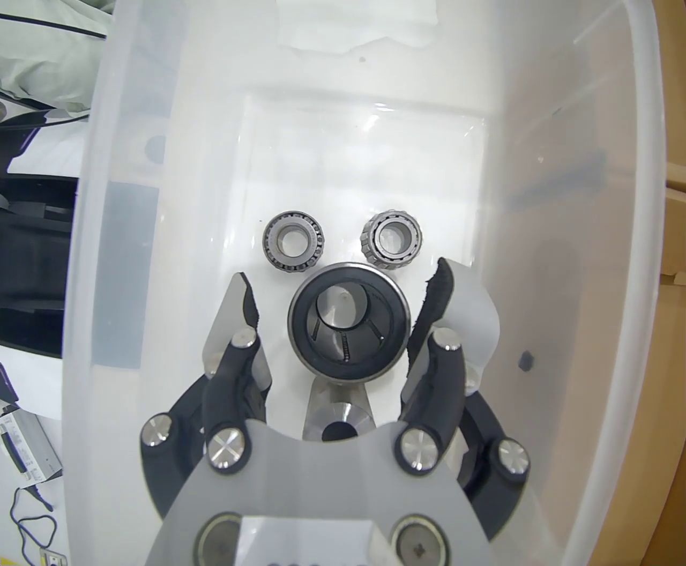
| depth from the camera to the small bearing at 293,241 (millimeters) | 165 |
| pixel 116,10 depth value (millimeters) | 76 |
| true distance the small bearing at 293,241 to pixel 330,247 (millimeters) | 25 |
